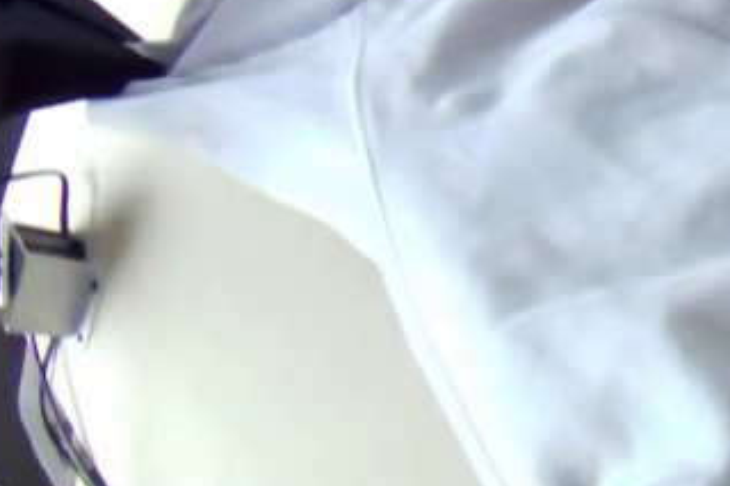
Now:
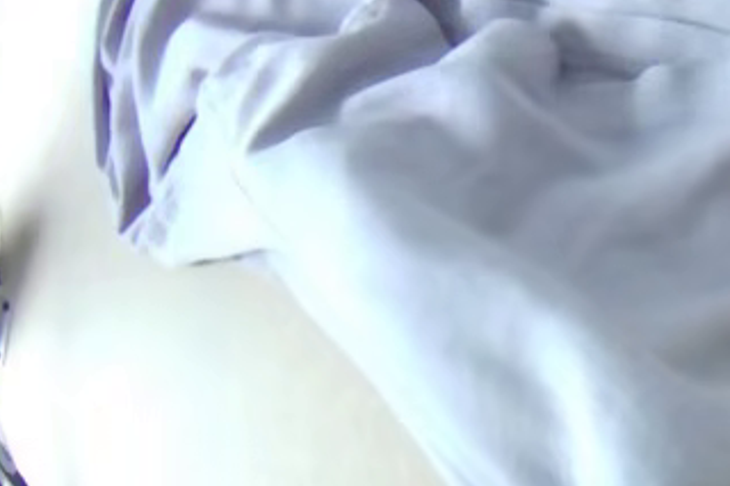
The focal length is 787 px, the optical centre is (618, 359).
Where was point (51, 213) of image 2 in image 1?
[158, 192]
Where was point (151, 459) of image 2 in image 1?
[270, 466]
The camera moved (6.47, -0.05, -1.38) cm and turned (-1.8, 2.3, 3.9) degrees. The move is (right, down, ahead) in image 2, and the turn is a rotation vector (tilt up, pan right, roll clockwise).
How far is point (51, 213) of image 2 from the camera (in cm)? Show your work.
Same point in image 1: (158, 192)
Lens distortion: too large to triangulate
Depth ≈ 40.9 cm
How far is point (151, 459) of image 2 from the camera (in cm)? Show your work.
Same point in image 1: (270, 466)
Lens distortion: too large to triangulate
Depth ≈ 34.4 cm
